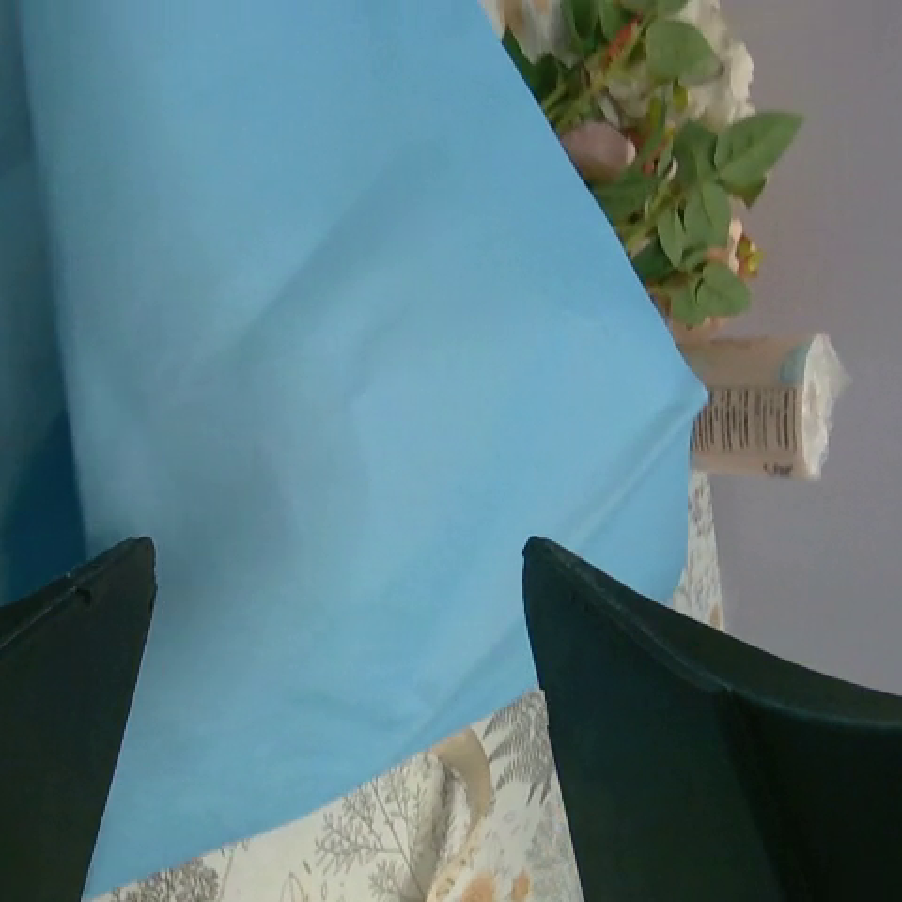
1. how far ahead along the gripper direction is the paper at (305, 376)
5.4 cm
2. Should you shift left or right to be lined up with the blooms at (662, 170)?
Right
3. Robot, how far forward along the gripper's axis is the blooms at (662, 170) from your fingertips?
31.6 cm
